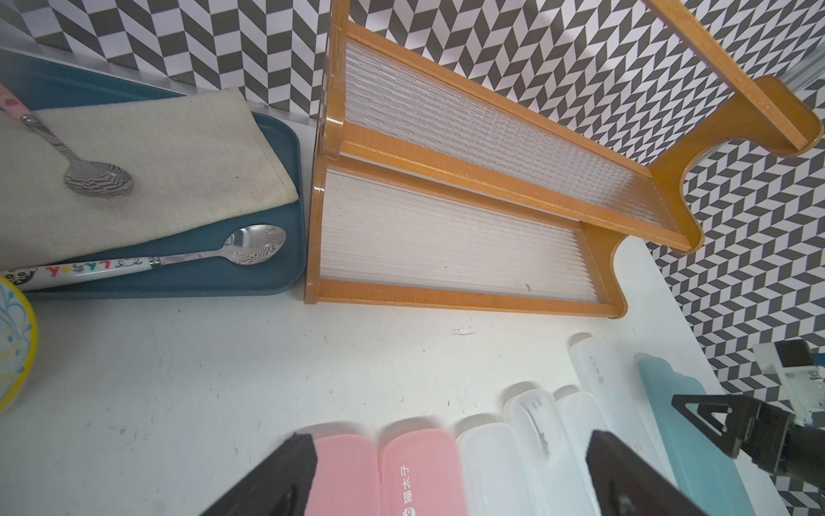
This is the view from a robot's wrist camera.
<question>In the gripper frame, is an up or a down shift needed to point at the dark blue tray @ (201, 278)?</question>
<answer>Move the gripper down.</answer>
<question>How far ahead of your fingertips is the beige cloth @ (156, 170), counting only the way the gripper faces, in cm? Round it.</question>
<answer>22 cm more.</answer>
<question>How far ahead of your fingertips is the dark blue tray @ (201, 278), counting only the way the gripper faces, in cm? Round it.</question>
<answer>16 cm more.</answer>
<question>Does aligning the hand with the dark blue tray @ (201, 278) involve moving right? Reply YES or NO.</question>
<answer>NO.</answer>
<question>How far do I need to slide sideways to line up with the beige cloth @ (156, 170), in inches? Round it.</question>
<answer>Just about 10 in to the left.</answer>
